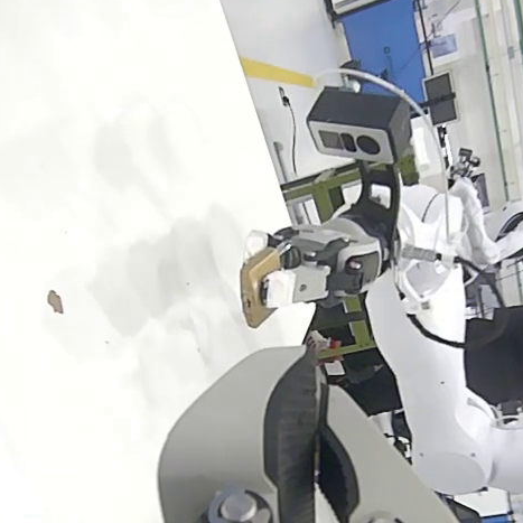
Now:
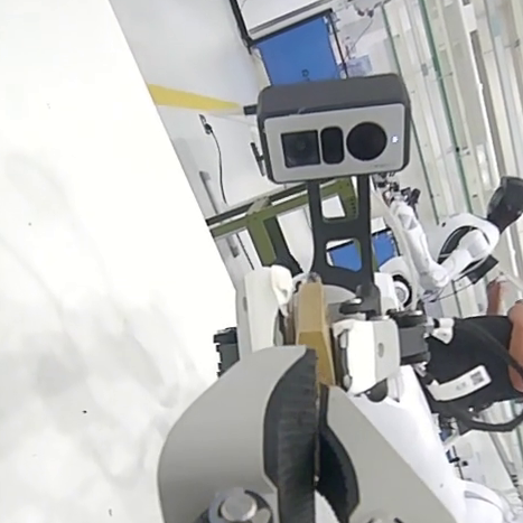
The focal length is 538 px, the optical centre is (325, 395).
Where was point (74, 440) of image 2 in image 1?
[174, 294]
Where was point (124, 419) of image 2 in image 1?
[205, 293]
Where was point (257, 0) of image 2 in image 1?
out of view
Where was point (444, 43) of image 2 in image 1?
out of view
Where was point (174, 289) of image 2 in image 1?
[246, 218]
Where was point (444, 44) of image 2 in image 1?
out of view
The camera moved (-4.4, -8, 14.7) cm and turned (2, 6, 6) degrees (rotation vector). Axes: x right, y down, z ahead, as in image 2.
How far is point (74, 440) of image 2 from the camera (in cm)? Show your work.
Match in image 1: (174, 294)
Lens distortion: small
With the camera's turn undone = (174, 294) rotated by (-2, -6, -6) degrees = (103, 330)
Disparity in y = 330 − 440 = -110 px
Pixels from centre = 330 − 395 = -65 px
Depth = (focal length × move down − pixels from centre × move ahead) / disparity = (538 × (-8) − (-65) × 14.7) / (-110) = (-4304 − (-955.5)) / (-110) = -3348.5 / (-110) = 30.4 cm
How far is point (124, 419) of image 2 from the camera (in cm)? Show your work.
Match in image 1: (205, 293)
Lens distortion: small
With the camera's turn undone = (205, 293) rotated by (-2, -6, -6) degrees = (136, 326)
Disparity in y = 326 − 419 = -93 px
Pixels from centre = 326 − 395 = -69 px
Depth = (focal length × move down − pixels from centre × move ahead) / disparity = (538 × (-8) − (-69) × 14.7) / (-93) = (-4304 − (-1014.3)) / (-93) = -3289.7 / (-93) = 35.4 cm
